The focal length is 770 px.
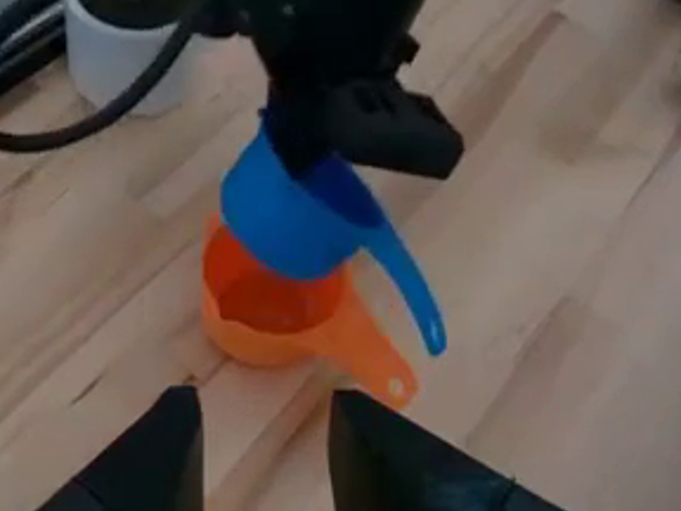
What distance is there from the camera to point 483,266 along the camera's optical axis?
538 millimetres

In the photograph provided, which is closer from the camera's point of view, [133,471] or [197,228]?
[133,471]

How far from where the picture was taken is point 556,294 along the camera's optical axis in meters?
0.54

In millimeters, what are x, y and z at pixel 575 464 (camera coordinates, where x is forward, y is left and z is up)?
(474, -136, -124)

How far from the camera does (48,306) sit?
442 mm

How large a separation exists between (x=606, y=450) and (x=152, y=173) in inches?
13.19

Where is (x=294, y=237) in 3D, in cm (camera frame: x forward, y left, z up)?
(36.1, 2.3, 0.8)

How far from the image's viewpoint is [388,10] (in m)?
0.34

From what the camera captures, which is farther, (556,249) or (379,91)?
(556,249)

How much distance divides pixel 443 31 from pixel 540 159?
0.14 meters

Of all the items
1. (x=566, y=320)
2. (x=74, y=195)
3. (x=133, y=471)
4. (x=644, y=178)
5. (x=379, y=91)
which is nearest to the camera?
(x=133, y=471)

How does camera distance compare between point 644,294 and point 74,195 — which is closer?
point 74,195

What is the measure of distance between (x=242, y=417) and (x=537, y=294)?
8.70 inches

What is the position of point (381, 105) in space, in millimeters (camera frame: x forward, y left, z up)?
(323, -15, 61)

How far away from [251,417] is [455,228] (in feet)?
0.67

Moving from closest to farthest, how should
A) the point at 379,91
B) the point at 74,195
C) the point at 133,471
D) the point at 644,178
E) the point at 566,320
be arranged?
the point at 133,471
the point at 379,91
the point at 74,195
the point at 566,320
the point at 644,178

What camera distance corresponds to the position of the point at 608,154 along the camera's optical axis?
62.6cm

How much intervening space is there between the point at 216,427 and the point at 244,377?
3.6cm

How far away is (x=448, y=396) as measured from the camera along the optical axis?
1.566 feet

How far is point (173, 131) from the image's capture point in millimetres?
538

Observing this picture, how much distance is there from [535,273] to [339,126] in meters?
0.28

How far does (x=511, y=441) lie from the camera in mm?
471

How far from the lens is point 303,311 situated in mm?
415
